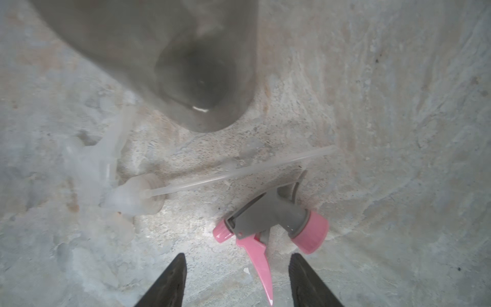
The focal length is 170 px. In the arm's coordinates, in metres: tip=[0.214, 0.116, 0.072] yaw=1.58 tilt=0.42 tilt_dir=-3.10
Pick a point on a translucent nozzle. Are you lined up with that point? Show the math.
Translucent nozzle: at (111, 173)
Going straight down, the gripper lands at: (240, 225)
Gap right in the image ≈ -0.109 m
Gap up in the image ≈ 0.040 m
Image right, in the arm's axes = (cos(yaw), sin(yaw)) = (cos(1.58), sin(1.58)) = (-0.009, 1.000)
Image up, in the arm's axes = (-sin(yaw), cos(yaw)) = (-1.000, -0.009)
Move = gap right · image right + gap up · image up = -0.109 · (-0.009, 1.000) + 0.040 · (-1.000, -0.009) = (-0.039, -0.109) m
Target = tip + move = (0.214, 0.116) + (-0.039, -0.109) = (0.175, 0.007) m
Distance to move = √((-0.039)² + (-0.109)²) = 0.116 m
Lined up (within 0.02 m)? 0.116 ≥ 0.02, so no
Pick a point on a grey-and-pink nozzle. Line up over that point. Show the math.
Grey-and-pink nozzle: at (274, 217)
Going straight down, the gripper lands at: (240, 225)
Gap right in the image ≈ 0.028 m
Gap up in the image ≈ 0.007 m
Image right, in the arm's axes = (cos(yaw), sin(yaw)) = (cos(1.58), sin(1.58)) = (-0.009, 1.000)
Image up, in the arm's axes = (-sin(yaw), cos(yaw)) = (-1.000, -0.009)
Move = gap right · image right + gap up · image up = 0.028 · (-0.009, 1.000) + 0.007 · (-1.000, -0.009) = (-0.007, 0.028) m
Target = tip + move = (0.214, 0.116) + (-0.007, 0.028) = (0.207, 0.144) m
Distance to move = √((-0.007)² + 0.028²) = 0.029 m
Lined up before moving (within 0.02 m)? 0.029 ≥ 0.02, so no
